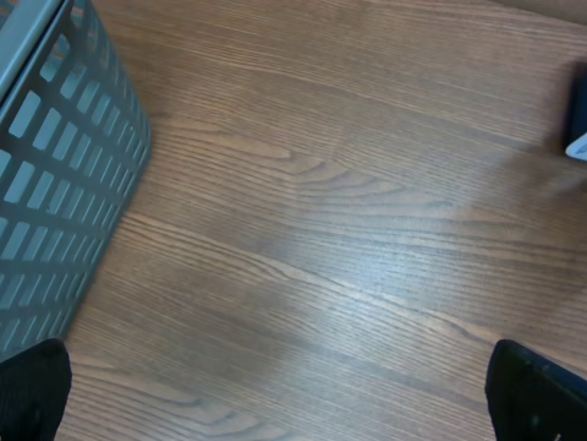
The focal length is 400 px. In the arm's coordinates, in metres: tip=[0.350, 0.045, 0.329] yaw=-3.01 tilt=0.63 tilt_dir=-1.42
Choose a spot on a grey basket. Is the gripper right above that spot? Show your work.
Grey basket: pixel (12, 115)
Going straight down, the gripper lands at: (273, 309)
Gap right in the image ≈ -0.133 m
Gap up in the image ≈ 0.103 m
Image right, in the arm's axes = (cos(yaw), sin(yaw)) = (cos(-3.01), sin(-3.01)) = (-0.991, -0.131)
Image up, in the arm's axes = (-sin(yaw), cos(yaw)) = (0.131, -0.991)
Move = gap right · image right + gap up · image up = -0.133 · (-0.991, -0.131) + 0.103 · (0.131, -0.991) = (0.145, -0.085) m
Target = tip + move = (0.350, 0.045) + (0.145, -0.085) = (0.495, -0.040) m
Distance to move = √(0.145² + (-0.085)²) = 0.168 m
Lined up (within 0.02 m)? 0.168 ≥ 0.02, so no
